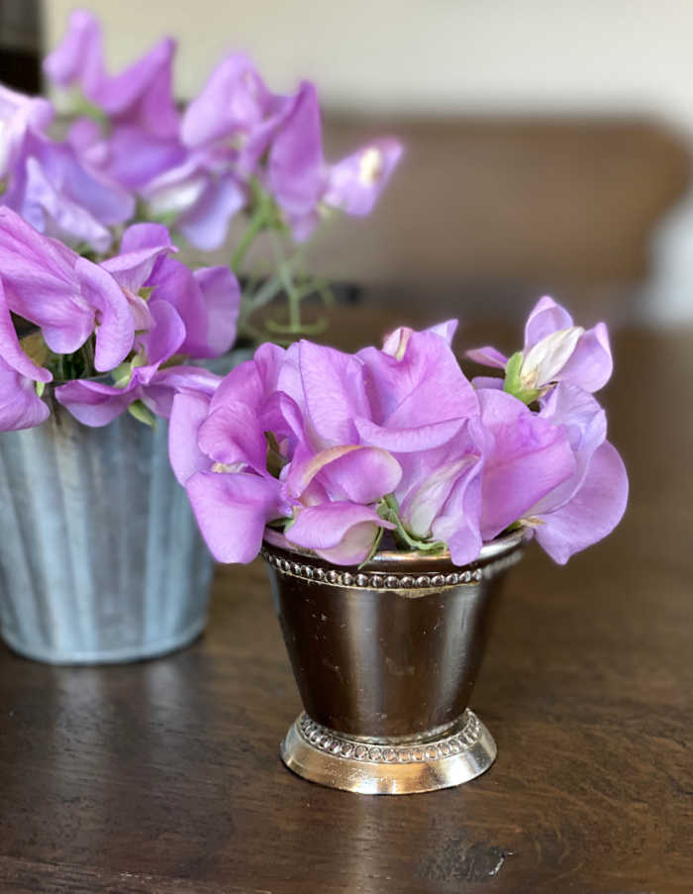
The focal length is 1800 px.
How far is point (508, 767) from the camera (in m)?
0.51
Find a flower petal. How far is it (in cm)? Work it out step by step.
Pixel: (518, 459)
Edge pixels: (492, 539), (522, 404)
Apparent size = √((522 − 492)² + (539 − 404)²) = 138 px
True size ≈ 3.5 cm
Distance = focal length × true size / apparent size = 1800 × 3.5 / 138 = 45.7 cm
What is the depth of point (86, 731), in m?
0.53
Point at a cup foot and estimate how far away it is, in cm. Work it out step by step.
Pixel: (388, 758)
Edge pixels: (281, 758), (495, 758)
Apparent size = 495 − 281 = 214 px
True size ≈ 5.9 cm
Distance = focal length × true size / apparent size = 1800 × 5.9 / 214 = 49.6 cm
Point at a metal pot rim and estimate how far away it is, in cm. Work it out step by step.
Pixel: (417, 558)
Edge pixels: (266, 550), (524, 541)
Apparent size = √((524 − 266)² + (550 − 541)²) = 258 px
True size ≈ 6.7 cm
Distance = focal length × true size / apparent size = 1800 × 6.7 / 258 = 46.7 cm
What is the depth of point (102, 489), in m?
0.57
